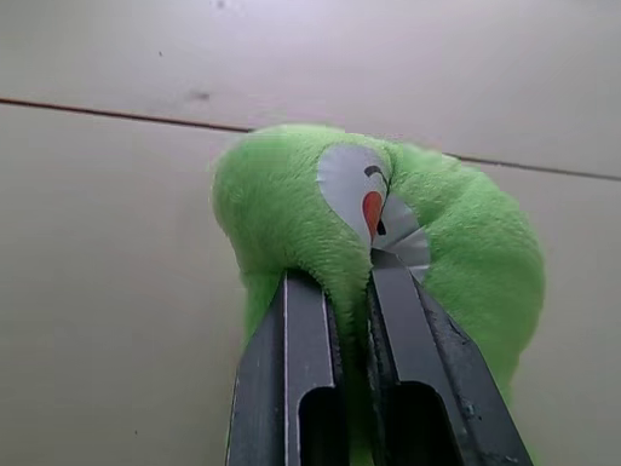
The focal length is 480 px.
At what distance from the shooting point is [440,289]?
9.9 centimetres

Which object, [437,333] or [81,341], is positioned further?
[81,341]

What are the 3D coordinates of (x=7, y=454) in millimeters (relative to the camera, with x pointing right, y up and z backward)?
(-65, -47, -97)

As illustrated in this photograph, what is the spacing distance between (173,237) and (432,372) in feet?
0.300

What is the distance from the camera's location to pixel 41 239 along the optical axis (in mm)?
126

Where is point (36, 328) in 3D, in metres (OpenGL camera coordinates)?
(-0.067, -0.024, -0.113)

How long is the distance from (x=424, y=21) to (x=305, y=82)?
0.096 m

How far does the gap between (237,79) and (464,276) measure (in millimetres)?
123

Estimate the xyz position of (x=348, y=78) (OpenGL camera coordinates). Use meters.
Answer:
(0.016, 0.066, -0.203)

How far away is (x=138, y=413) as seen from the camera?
10.6 centimetres

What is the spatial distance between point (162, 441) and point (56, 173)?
8.5 centimetres

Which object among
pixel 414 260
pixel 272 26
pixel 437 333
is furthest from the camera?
pixel 272 26

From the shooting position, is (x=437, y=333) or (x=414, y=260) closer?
(x=437, y=333)

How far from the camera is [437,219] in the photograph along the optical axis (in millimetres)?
106

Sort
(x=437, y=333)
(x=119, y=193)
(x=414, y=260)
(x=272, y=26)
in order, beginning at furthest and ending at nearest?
1. (x=272, y=26)
2. (x=119, y=193)
3. (x=414, y=260)
4. (x=437, y=333)

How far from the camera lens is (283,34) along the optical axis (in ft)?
0.681

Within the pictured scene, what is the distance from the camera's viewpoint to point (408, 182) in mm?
110

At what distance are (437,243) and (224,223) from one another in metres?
0.045

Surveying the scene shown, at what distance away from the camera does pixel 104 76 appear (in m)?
0.165

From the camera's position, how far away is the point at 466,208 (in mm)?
107

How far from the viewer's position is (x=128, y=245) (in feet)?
0.430

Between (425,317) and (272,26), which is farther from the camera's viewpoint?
(272,26)

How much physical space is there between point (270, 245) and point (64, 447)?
2.56 inches
